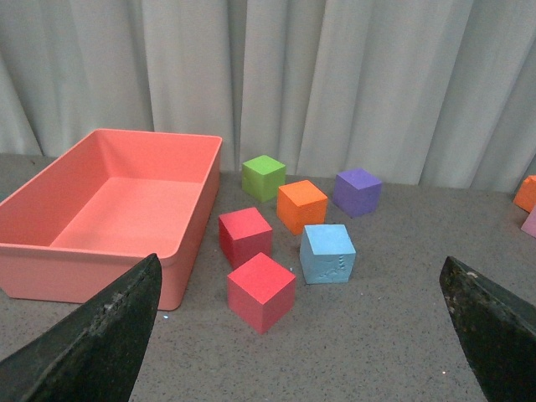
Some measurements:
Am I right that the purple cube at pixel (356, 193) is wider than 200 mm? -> No
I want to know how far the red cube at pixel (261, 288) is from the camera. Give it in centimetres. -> 37.6 cm
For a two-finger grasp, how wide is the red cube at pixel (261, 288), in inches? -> 3.2 in
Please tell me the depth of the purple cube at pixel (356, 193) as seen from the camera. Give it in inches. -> 22.6 in
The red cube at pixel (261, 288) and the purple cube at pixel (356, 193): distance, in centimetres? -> 27.9 cm
